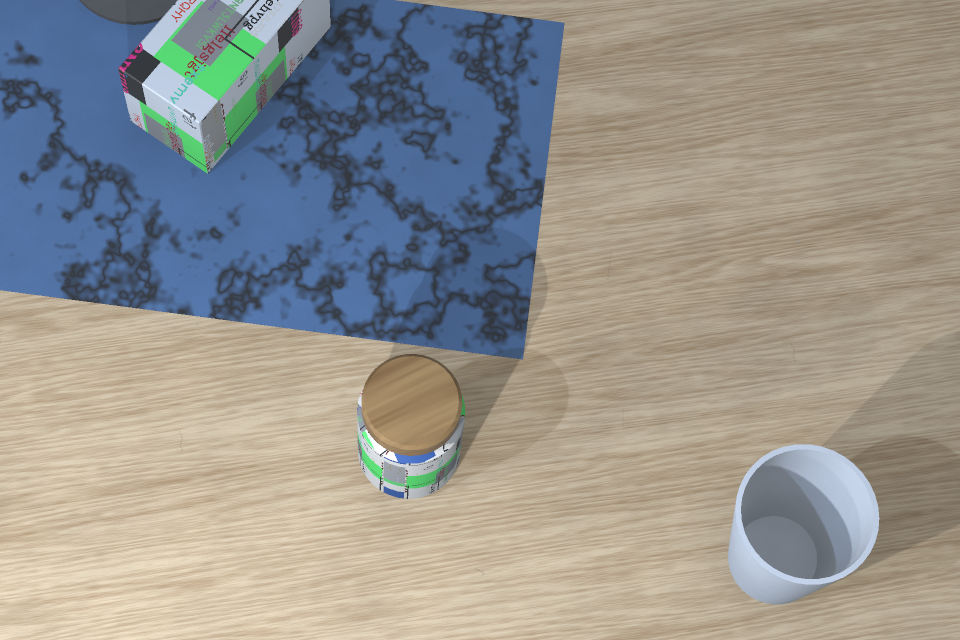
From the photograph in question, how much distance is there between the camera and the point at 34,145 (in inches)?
52.50

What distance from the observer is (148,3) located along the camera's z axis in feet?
4.48

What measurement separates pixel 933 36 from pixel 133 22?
0.51 m

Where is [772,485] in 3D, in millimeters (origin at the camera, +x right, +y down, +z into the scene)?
(165, 93, 1226)

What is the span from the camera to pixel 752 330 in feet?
4.31

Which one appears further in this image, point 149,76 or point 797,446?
point 149,76

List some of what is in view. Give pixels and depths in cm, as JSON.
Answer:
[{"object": "jar", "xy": [410, 426], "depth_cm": 118.0}]

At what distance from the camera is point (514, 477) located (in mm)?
1276

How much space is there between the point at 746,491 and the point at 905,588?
0.14m

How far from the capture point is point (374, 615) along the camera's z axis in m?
1.25

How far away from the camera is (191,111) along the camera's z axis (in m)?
1.26

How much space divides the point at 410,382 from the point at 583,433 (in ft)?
0.47

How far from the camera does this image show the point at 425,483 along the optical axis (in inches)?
48.70

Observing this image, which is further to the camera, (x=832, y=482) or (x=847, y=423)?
(x=847, y=423)

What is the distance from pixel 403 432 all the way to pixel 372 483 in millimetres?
94

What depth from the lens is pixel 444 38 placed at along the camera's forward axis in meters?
1.37

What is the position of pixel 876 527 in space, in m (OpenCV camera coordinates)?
(0.214, 0.112, 1.171)
